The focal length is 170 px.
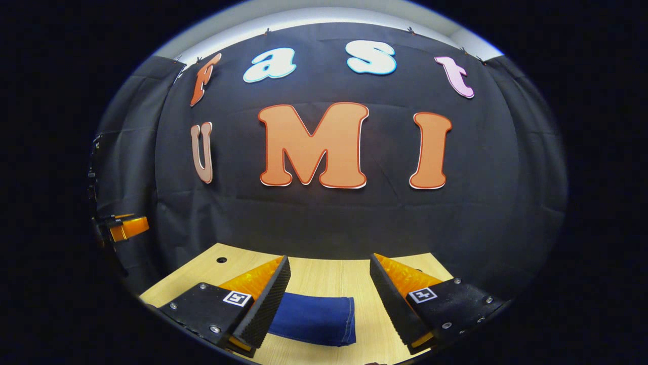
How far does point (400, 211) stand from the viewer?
0.578 m

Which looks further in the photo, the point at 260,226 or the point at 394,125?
the point at 260,226

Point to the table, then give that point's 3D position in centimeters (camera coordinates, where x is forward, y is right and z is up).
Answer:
(364, 284), at (48.8, 14.7, -40.6)

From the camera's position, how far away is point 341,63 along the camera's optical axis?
46.3cm

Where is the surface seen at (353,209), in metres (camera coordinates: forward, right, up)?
(0.587, 0.106, -0.096)

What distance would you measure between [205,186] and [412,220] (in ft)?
3.151

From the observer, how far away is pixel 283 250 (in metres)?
0.672

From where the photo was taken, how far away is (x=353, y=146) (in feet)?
1.738

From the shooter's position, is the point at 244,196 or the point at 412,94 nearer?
the point at 412,94

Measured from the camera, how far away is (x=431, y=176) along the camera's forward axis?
1.756ft

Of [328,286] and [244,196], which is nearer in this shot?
[328,286]

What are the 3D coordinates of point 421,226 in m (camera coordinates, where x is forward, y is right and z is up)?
(0.589, 0.414, -0.194)

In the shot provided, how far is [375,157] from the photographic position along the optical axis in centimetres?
54.2

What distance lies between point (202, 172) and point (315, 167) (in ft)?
1.828

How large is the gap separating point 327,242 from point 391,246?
280 mm

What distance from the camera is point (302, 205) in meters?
0.599

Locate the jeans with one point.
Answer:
[316,317]

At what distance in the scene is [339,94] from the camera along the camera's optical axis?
1.629ft

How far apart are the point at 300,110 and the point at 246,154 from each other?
0.283 metres
